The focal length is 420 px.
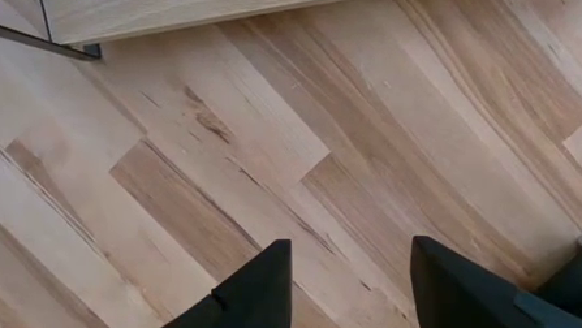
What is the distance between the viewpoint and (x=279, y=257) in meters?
0.091

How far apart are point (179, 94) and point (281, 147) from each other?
84mm

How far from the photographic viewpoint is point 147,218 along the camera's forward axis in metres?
0.324

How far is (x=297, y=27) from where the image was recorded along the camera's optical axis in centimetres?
30.8

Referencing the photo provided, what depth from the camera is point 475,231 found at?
1.035 feet

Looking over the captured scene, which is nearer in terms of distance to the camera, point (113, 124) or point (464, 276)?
point (464, 276)

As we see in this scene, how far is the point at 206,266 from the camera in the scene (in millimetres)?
326

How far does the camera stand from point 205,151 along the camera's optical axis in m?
0.318

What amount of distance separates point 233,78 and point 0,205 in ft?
0.657

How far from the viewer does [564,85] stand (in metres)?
0.304

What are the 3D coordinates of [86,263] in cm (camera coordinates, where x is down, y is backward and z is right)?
(7.7, -32.8, -15.6)

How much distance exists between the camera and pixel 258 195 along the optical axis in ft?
1.048

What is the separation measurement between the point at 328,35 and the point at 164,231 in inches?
7.44

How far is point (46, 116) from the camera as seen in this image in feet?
1.050

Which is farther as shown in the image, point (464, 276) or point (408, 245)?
point (408, 245)

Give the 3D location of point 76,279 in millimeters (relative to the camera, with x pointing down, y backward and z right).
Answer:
(89, -330, -165)

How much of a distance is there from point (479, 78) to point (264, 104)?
0.519 ft

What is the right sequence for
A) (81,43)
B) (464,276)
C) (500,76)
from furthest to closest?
(500,76)
(81,43)
(464,276)

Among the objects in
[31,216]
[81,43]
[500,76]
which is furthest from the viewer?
[31,216]

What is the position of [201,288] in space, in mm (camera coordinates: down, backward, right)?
(96, -327, -69)

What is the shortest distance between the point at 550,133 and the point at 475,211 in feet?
0.261

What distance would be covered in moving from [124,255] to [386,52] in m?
0.248

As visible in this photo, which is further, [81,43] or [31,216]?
[31,216]
